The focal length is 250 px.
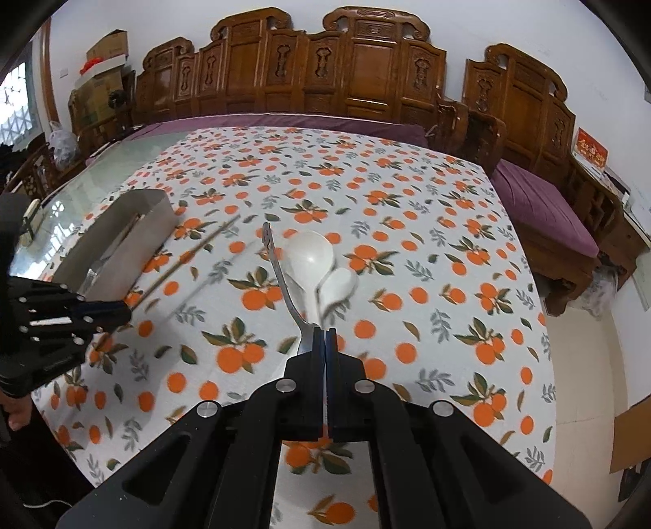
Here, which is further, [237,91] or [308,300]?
[237,91]

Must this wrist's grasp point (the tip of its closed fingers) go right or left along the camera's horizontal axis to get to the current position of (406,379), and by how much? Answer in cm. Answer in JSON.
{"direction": "right", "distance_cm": 7.2}

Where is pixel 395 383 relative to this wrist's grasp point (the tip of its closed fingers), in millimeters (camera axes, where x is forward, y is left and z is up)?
(68, -61, -58)

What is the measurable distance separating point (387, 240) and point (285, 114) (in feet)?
3.555

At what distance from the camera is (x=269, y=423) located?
63 mm

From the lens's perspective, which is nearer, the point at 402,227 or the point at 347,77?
the point at 402,227

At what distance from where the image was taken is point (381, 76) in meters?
0.898

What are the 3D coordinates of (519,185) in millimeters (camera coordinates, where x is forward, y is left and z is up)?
(671, -722, 328)

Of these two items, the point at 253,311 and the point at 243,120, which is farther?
the point at 243,120

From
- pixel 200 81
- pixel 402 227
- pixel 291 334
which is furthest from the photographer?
pixel 200 81

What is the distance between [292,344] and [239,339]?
0.051 m

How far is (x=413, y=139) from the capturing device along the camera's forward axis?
880 mm

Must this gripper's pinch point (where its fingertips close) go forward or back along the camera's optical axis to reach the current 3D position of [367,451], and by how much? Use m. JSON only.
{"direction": "forward", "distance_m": 0.031}

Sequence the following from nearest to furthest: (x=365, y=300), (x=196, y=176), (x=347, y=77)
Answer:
(x=365, y=300) → (x=196, y=176) → (x=347, y=77)

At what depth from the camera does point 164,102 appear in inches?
46.62

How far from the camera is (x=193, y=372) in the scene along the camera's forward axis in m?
0.195

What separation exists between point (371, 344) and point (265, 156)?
1.399 ft

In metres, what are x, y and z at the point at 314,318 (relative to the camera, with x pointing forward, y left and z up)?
(0.228, 0.009, -0.040)

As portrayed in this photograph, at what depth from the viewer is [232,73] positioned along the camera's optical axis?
1.021m

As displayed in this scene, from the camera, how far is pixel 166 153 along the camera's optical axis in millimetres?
525

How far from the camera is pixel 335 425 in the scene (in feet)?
0.222

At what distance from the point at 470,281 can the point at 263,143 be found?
20.28 inches

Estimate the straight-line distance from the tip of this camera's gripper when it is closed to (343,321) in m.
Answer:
0.109

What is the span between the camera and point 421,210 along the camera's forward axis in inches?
14.16

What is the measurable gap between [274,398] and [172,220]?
33.2 centimetres

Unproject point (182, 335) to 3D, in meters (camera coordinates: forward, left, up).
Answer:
(0.217, 0.142, -0.060)

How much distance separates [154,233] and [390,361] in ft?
1.056
